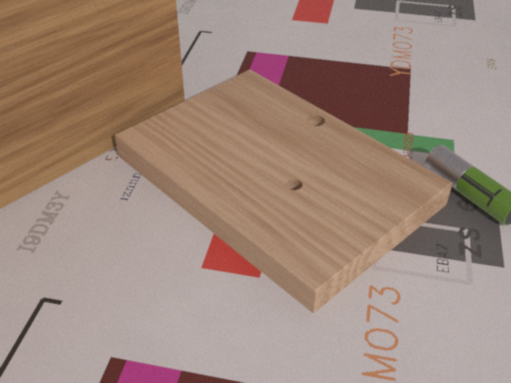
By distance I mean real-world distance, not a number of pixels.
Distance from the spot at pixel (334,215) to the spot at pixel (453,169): 70 millimeters
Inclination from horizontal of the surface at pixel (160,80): 90°
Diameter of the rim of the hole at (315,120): 10 millimeters
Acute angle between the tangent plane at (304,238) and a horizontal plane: 0°
